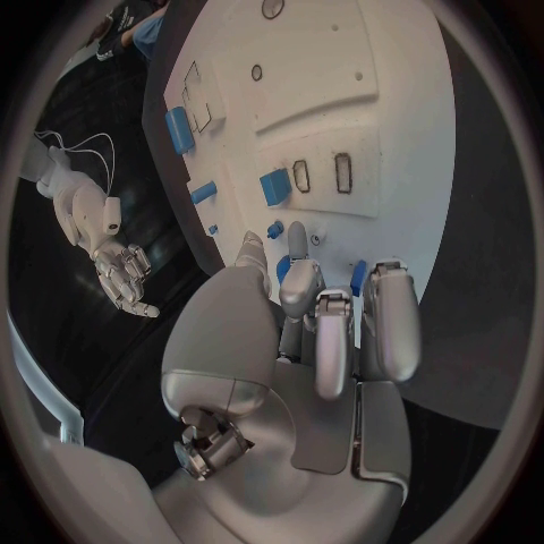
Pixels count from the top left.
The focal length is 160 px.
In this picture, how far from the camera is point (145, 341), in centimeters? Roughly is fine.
77 centimeters
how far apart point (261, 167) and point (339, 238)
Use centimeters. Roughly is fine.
10 centimeters
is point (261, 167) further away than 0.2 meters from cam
no
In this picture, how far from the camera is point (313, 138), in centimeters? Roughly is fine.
9 centimeters
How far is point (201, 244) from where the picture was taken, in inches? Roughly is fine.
17 inches
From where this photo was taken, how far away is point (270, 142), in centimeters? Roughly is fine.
12 centimeters
